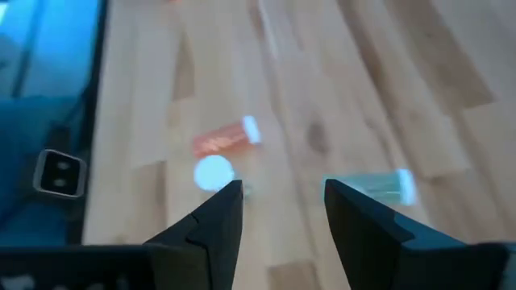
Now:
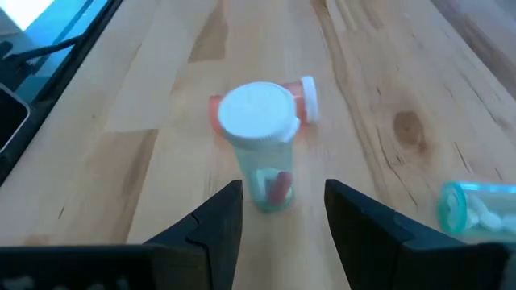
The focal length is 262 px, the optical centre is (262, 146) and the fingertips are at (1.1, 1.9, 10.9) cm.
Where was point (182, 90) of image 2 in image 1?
[174, 126]
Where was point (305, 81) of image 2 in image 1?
[247, 121]
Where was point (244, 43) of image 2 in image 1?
[208, 78]
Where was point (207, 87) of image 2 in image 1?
[190, 122]
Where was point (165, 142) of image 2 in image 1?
[173, 170]
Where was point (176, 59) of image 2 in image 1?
[163, 99]
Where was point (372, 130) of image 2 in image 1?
[293, 140]
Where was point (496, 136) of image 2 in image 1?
[365, 135]
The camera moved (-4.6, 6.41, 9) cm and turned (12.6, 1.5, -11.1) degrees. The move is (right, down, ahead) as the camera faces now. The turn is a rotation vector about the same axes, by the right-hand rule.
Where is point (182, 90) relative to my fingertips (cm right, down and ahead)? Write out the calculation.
Same point in image 1: (174, 126)
Lens distortion: small
Corrected for the turn = (174, 126) rotated by (-12.6, -1.5, 11.1) degrees = (166, 166)
Parallax in y = 166 − 90 = 76 px
Pixels from centre = 166 − 146 = 20 px
Depth = (focal length × move down − pixels from centre × move ahead) / parallax = (262 × 6.41 − 20 × 9) / 76 = (1679.42 − 180) / 76 = 1499.42 / 76 = 19.7 cm
Right of the camera = (x − centre x) × depth / focal length = (182 − 262) × 19.7 / 262 = -6.0 cm
Down from the camera = (y − centre y) × depth / focal length = (90 − 146) × 19.7 / 262 = -4.2 cm
From the fingertips = (right, down, depth) − fingertips = (-6.0, -4.2, 19.7) − (1.1, 1.9, 10.9) = (-7.1, -6.1, 8.8) cm
Would the fingertips close on that exact spot? no
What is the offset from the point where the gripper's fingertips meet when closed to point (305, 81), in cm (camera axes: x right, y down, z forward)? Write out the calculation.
Same point in image 1: (247, 121)
Lens distortion: small
Corrected for the turn = (247, 121) rotated by (-12.6, -1.5, 11.1) degrees = (240, 175)
Parallax in y = 175 − 81 = 94 px
Pixels from centre = 175 − 146 = 29 px
Depth = (focal length × move down − pixels from centre × move ahead) / parallax = (262 × 6.41 − 29 × 9) / 94 = (1679.42 − 261) / 94 = 1418.42 / 94 = 15.1 cm
Right of the camera = (x − centre x) × depth / focal length = (305 − 262) × 15.1 / 262 = 2.5 cm
Down from the camera = (y − centre y) × depth / focal length = (81 − 146) × 15.1 / 262 = -3.7 cm
From the fingertips = (right, down, depth) − fingertips = (2.5, -3.7, 15.1) − (1.1, 1.9, 10.9) = (1.4, -5.6, 4.2) cm
Would the fingertips close on that exact spot? no
